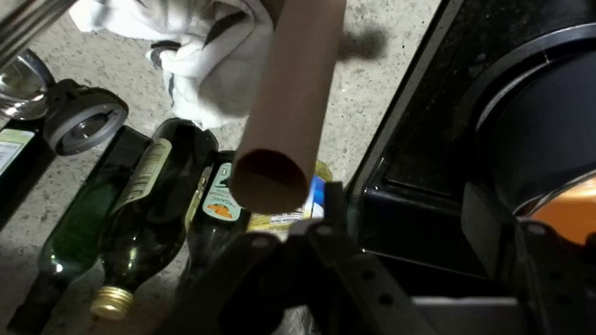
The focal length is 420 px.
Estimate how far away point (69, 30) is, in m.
0.470
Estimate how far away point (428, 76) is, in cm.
41.6
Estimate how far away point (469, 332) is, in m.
0.087
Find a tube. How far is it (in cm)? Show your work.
Position in the image: (300, 74)
Endpoints: (263, 74), (329, 89)
Size in the image = √((329 − 263)² + (89 − 74)²) = 68 px
Actual size ≈ 3.7 cm
Distance from the camera = focal length × actual size / size in the image = 420 × 3.7 / 68 = 22.9 cm
